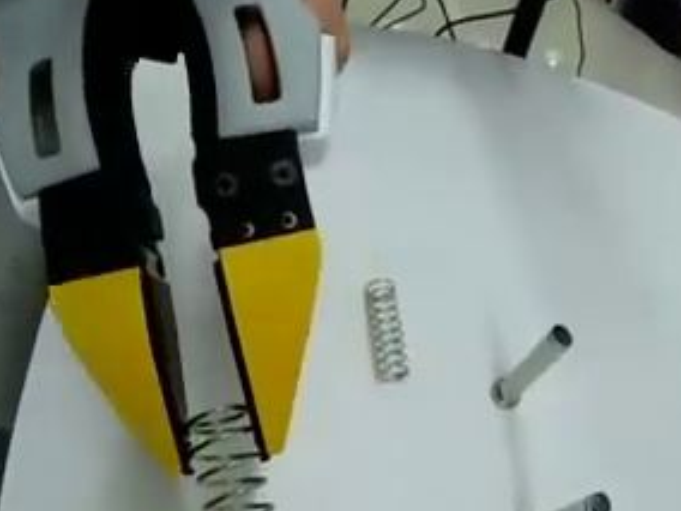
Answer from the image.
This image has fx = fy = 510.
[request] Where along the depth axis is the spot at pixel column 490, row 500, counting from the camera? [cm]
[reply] 20.7 centimeters
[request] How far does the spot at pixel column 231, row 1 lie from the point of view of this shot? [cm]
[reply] 10.7 centimeters
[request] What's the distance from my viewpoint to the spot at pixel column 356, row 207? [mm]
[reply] 309 millimeters
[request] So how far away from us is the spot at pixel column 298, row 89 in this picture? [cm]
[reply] 10.7 centimeters
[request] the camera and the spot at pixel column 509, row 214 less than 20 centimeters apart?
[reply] No
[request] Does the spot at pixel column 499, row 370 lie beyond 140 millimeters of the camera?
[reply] Yes
